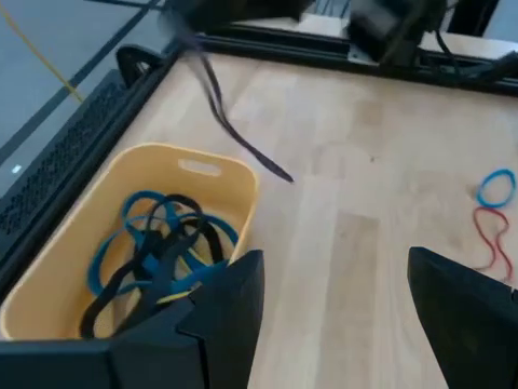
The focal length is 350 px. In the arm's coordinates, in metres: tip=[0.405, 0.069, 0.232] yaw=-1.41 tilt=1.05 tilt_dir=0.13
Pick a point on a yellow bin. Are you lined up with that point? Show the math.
Yellow bin: at (51, 297)
Going straight down, the gripper lands: below the picture
Gap right in the picture ≈ -0.204 m
Gap up in the picture ≈ 0.062 m
Picture right, in the arm's axes = (cos(yaw), sin(yaw)) = (cos(-1.41), sin(-1.41)) = (0.160, -0.987)
Picture up, in the arm's axes = (-sin(yaw), cos(yaw)) = (0.987, 0.160)
Move = gap right · picture right + gap up · picture up = -0.204 · (0.160, -0.987) + 0.062 · (0.987, 0.160) = (0.029, 0.211) m
New position = tip + move = (0.405, 0.069) + (0.029, 0.211) = (0.434, 0.280) m
Distance to move = √(0.029² + 0.211²) = 0.213 m
Lined up (within 0.02 m)? 0.213 ≥ 0.02, so no
